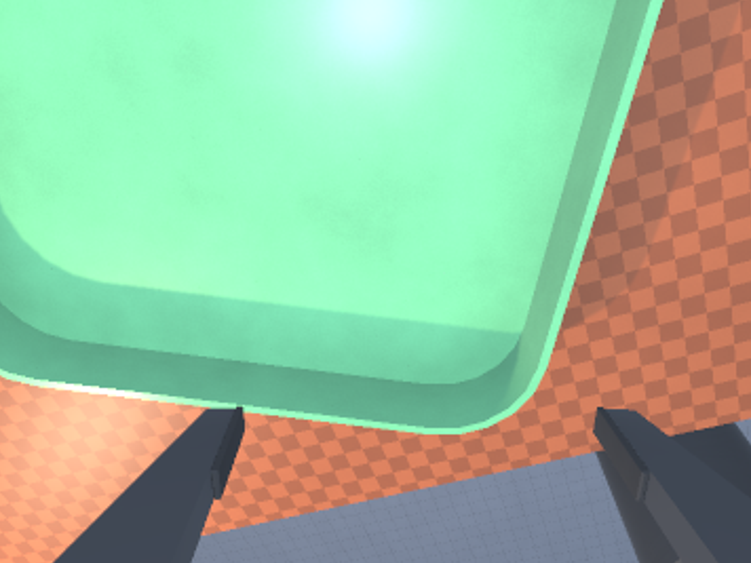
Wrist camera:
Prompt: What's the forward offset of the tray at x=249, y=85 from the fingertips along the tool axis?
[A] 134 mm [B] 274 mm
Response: [A] 134 mm

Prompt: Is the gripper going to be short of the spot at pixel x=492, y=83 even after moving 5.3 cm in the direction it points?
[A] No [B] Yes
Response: [B] Yes

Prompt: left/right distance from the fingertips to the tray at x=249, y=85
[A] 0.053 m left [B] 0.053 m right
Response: [A] 0.053 m left

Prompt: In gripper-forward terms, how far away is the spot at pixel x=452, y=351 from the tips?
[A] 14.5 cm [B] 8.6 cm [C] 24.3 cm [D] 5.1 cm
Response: [A] 14.5 cm

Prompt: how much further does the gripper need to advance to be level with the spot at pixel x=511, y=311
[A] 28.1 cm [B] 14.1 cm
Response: [B] 14.1 cm

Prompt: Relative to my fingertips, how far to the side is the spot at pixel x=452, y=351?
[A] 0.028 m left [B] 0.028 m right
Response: [B] 0.028 m right

